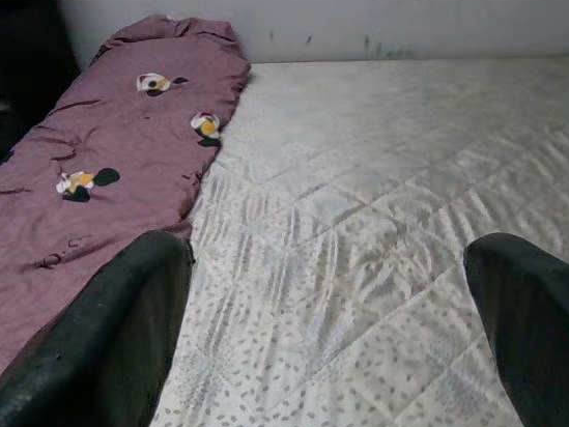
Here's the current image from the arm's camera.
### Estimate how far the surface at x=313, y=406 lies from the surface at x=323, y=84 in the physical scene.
roughly 93 cm

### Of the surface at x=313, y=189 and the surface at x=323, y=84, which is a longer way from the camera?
I think the surface at x=323, y=84.

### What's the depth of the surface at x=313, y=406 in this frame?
About 45 cm from the camera.

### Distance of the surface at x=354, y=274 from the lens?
Looks like 60 cm.

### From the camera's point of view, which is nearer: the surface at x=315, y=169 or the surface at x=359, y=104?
The surface at x=315, y=169.

